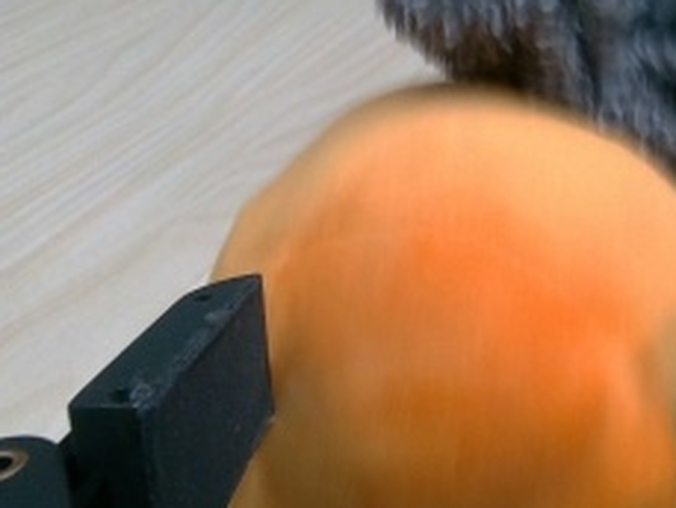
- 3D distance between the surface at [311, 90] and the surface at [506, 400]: 26.6 centimetres
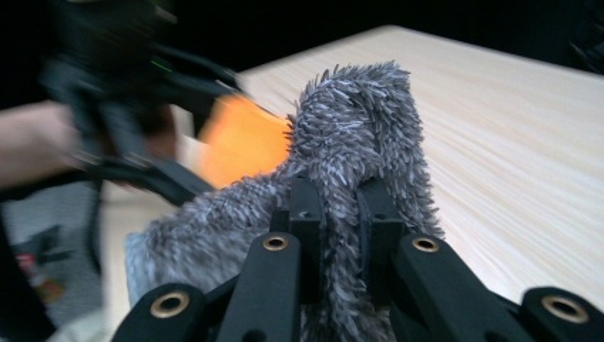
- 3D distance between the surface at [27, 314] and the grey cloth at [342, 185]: 54.7 centimetres
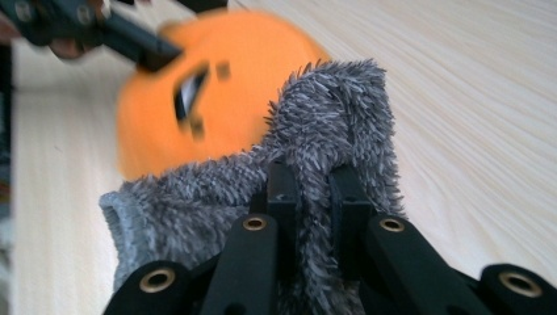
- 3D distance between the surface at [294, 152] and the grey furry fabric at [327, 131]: 1.2 centimetres
